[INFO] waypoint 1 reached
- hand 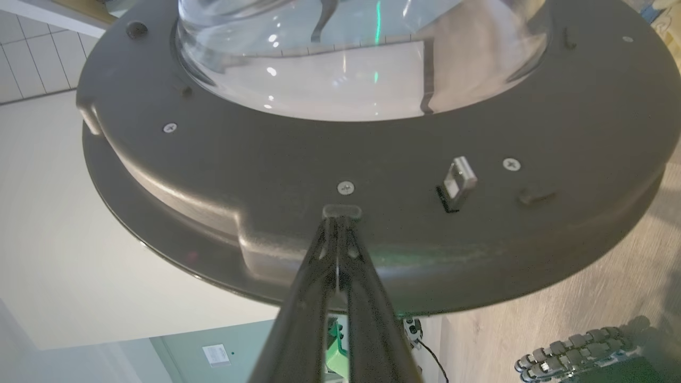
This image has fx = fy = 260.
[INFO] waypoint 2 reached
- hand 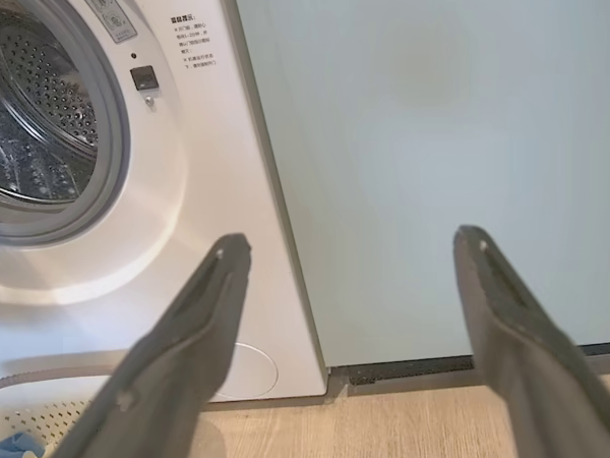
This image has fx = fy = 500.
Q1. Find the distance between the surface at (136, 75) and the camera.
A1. 485 millimetres

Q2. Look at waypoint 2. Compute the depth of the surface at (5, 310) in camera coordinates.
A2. 669 millimetres

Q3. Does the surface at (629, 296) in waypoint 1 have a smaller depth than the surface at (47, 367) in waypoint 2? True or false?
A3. true

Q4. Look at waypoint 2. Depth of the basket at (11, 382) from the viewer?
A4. 679 millimetres

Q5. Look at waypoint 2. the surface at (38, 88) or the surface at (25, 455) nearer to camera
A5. the surface at (38, 88)

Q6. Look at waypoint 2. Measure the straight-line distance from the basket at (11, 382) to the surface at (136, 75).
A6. 442 millimetres

